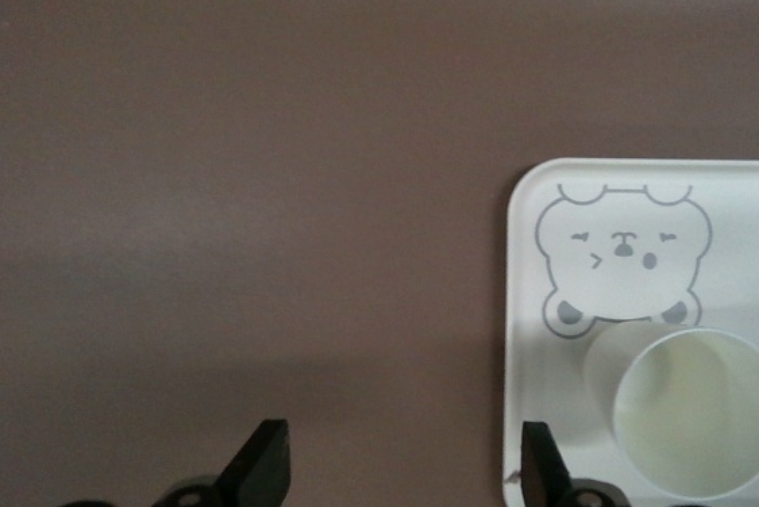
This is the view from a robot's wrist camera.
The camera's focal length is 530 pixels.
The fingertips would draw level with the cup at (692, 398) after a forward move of 14.0cm.
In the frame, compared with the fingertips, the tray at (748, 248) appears higher.
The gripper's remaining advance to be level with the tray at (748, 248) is 14.6cm.
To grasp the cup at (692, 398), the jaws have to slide right.
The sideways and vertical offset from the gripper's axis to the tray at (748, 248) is 19.3cm to the right and 5.7cm up.
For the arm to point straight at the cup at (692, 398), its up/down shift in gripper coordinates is 3.1cm down.
